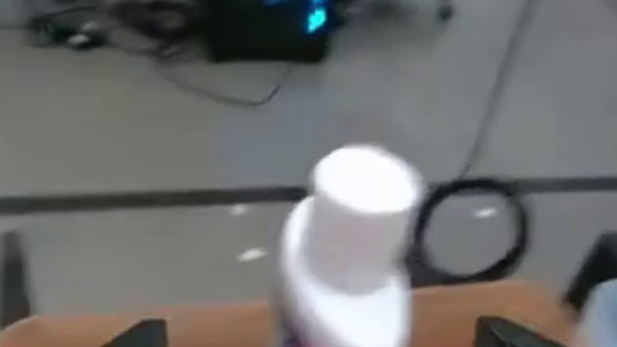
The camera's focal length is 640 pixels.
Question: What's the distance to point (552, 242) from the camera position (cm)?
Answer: The camera is 188.1 centimetres from point (552, 242).

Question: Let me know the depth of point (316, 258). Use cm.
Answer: About 17.4 centimetres.

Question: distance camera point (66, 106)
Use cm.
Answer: Roughly 205.0 centimetres from the viewpoint.

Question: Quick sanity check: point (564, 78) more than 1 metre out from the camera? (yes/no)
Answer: Yes

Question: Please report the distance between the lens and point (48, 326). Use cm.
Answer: Depth: 25.2 centimetres.

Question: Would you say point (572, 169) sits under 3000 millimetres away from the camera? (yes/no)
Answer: Yes

